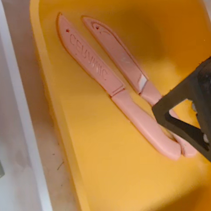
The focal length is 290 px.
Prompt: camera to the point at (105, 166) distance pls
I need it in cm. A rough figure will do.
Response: 27 centimetres

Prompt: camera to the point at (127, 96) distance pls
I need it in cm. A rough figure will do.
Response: 29 centimetres

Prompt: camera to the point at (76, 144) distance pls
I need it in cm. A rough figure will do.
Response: 27 centimetres

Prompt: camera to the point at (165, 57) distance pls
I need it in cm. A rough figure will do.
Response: 32 centimetres

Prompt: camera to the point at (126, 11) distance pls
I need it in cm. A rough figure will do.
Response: 31 centimetres

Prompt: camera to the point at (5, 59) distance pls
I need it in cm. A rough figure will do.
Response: 20 centimetres

